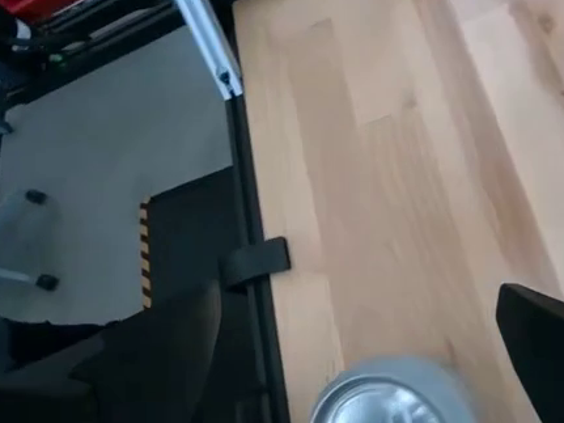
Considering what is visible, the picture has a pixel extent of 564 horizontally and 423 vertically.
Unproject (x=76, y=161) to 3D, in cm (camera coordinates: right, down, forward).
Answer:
(-85.4, -20.7, 185.5)

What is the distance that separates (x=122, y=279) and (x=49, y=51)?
1176 mm

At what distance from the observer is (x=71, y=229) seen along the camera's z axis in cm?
173.7

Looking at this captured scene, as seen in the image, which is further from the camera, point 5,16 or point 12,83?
point 12,83

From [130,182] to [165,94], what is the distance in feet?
1.245

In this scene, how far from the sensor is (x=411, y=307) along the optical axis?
0.267 meters

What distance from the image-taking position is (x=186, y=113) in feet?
5.456

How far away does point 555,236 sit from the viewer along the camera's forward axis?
0.796ft

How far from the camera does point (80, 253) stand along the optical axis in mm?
1675

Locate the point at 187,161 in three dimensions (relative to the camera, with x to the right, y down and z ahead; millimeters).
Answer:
(-338, -180, 1581)

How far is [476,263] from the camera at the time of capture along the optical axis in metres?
0.257

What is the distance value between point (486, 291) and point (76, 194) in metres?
1.815

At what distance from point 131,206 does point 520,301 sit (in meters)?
1.660

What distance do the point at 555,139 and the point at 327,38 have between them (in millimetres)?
200

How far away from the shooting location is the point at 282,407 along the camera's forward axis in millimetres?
285

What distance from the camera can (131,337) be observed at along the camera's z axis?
0.074 meters

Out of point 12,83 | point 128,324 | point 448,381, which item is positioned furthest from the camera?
point 12,83

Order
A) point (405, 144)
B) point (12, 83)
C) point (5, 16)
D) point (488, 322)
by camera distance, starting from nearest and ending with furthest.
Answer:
point (488, 322)
point (405, 144)
point (5, 16)
point (12, 83)

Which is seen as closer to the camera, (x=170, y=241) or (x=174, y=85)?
(x=170, y=241)

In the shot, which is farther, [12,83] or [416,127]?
[12,83]

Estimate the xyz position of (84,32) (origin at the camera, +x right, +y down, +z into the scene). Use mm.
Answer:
(-216, -198, 490)

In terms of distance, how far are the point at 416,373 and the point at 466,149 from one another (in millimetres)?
183

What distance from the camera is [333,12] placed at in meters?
0.369
